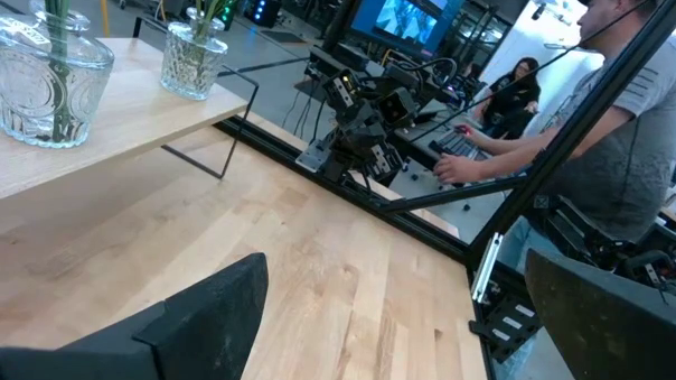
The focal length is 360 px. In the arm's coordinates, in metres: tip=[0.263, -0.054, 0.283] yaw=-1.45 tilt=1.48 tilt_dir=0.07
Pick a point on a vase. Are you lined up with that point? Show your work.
Vase: at (56, 62)
Spot straight below the gripper: below the image
Offset right in the image ~ -0.214 m
Offset up in the image ~ 0.175 m
Image right, in the arm's axes = (cos(yaw), sin(yaw)) = (cos(-1.45), sin(-1.45)) = (0.121, -0.993)
Image up, in the arm's axes = (-sin(yaw), cos(yaw)) = (0.993, 0.121)
Move = offset right * image right + offset up * image up = -0.214 * (0.121, -0.993) + 0.175 * (0.993, 0.121) = (0.148, 0.234) m
Target = tip + move = (0.263, -0.054) + (0.148, 0.234) = (0.411, 0.180) m
Length of the move = sqrt(0.148**2 + 0.234**2) = 0.277 m
Lined up (within 0.02 m)? 0.277 >= 0.02, so no
